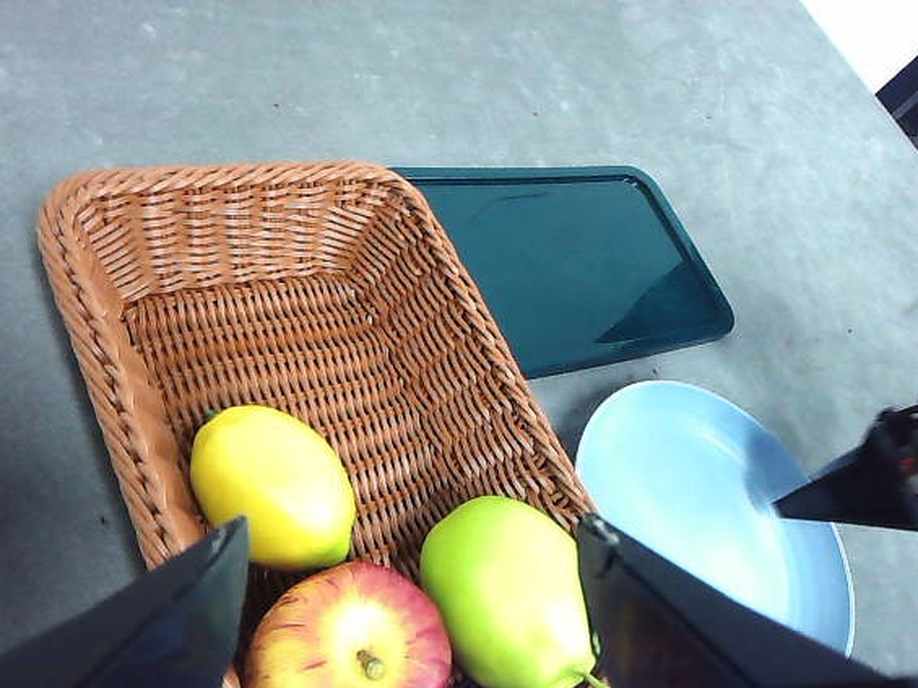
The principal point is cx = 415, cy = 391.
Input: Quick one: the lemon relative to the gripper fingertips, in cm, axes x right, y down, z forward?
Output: -5.6, 0.6, 17.0
